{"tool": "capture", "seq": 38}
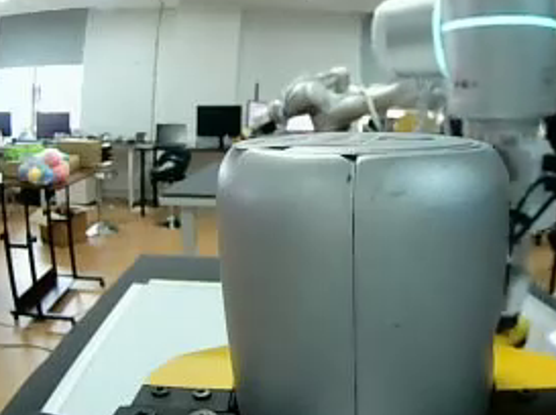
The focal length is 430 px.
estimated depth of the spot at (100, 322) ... 51 cm
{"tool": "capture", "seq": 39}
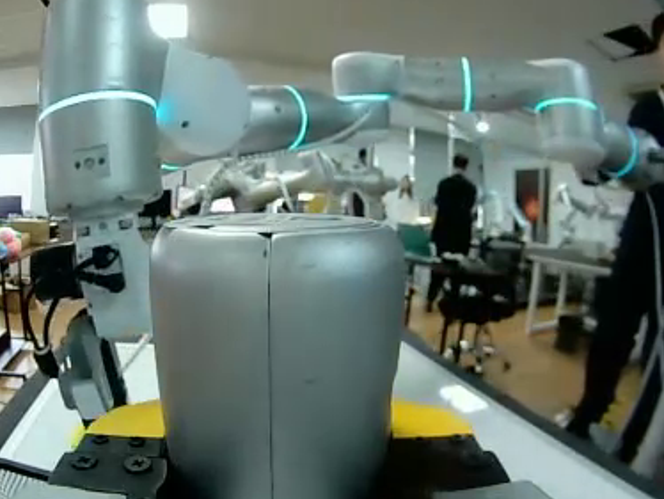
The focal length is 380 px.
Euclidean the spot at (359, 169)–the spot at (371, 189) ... 14 cm
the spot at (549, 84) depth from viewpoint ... 54 cm
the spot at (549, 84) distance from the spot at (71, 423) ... 86 cm
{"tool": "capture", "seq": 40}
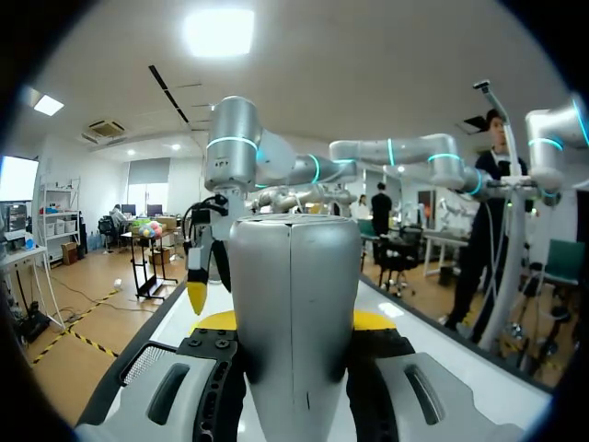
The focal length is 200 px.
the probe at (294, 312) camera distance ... 6 cm
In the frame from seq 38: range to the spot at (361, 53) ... 465 cm
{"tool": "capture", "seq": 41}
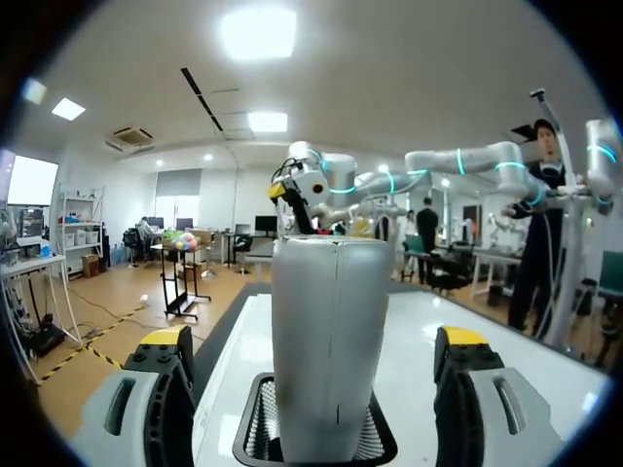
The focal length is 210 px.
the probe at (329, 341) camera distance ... 6 cm
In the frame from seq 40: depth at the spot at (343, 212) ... 217 cm
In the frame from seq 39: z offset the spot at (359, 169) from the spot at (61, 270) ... 190 cm
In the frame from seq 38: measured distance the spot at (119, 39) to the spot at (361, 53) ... 294 cm
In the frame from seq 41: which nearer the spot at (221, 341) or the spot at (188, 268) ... the spot at (221, 341)
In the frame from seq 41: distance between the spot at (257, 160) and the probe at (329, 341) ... 491 cm
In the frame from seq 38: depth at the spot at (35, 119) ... 486 cm
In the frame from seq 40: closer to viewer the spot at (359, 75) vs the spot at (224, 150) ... the spot at (224, 150)
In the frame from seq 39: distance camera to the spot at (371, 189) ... 210 cm
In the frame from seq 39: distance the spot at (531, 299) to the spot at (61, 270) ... 360 cm
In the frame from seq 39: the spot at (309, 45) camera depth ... 329 cm
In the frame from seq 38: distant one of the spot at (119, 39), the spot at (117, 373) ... the spot at (119, 39)
